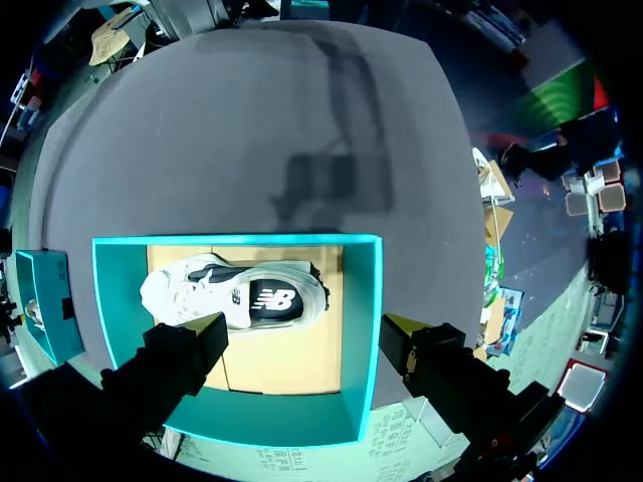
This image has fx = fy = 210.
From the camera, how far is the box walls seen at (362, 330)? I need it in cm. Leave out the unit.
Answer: 23.6
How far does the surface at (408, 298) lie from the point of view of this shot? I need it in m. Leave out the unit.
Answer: 0.348
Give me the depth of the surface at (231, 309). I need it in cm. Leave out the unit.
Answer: 22.7
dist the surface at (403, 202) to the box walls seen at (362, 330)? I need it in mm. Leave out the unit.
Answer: 234
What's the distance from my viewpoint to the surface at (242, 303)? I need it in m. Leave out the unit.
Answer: 0.228
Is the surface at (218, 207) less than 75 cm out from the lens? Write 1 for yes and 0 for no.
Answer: 1
